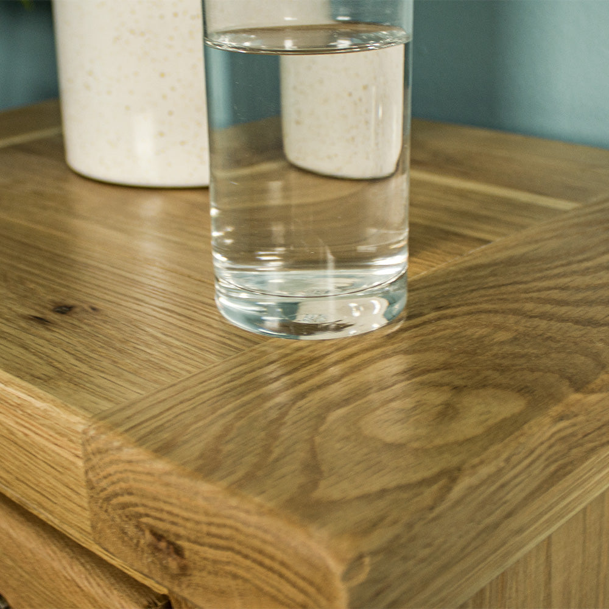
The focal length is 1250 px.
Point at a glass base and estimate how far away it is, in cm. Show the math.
Location: (312, 311)
Edges: (221, 311), (404, 307)
Apparent size = sqrt((404 - 221)^2 + (311 - 307)^2) = 183 px
Actual size: about 6.4 cm
Depth = focal length * actual size / apparent size = 1250 * 6.4 / 183 = 43.7 cm
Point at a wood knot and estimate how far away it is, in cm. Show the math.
Location: (166, 552)
Edges: (144, 529), (186, 572)
Apparent size = sqrt((186 - 144)^2 + (572 - 529)^2) = 60 px
Actual size: about 1.8 cm
Depth = focal length * actual size / apparent size = 1250 * 1.8 / 60 = 37.5 cm
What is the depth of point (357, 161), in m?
0.437
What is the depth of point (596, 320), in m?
0.446
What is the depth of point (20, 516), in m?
0.445
